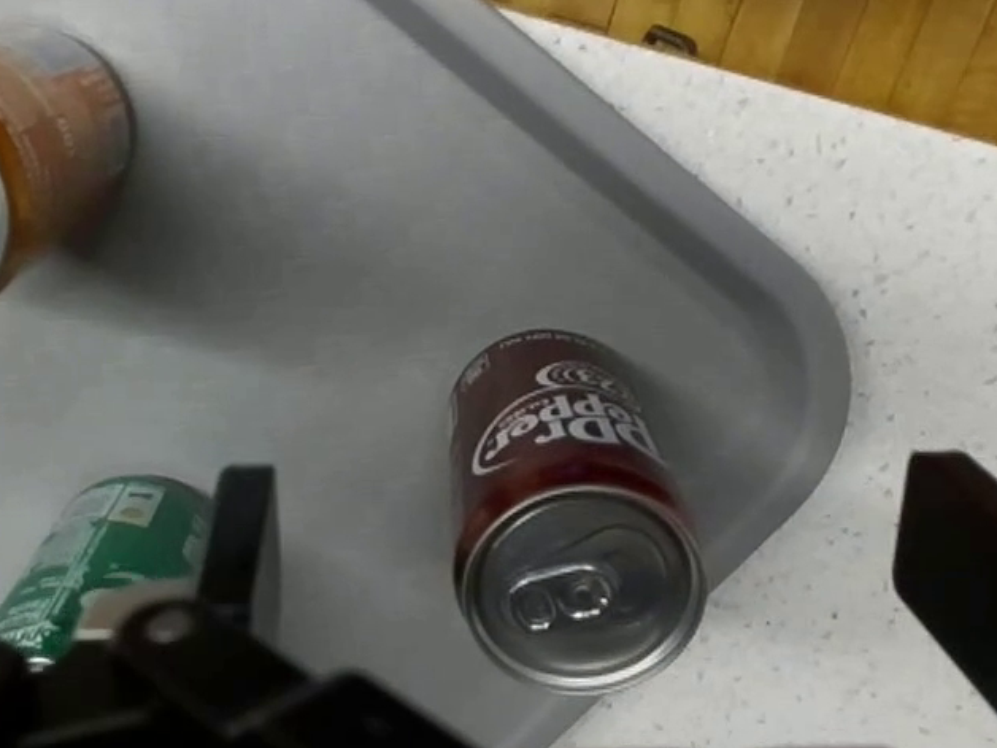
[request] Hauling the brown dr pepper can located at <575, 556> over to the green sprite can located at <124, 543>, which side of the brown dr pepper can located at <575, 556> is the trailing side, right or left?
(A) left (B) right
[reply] (B)
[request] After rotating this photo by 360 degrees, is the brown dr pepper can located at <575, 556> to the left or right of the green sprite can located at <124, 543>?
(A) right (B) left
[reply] (A)
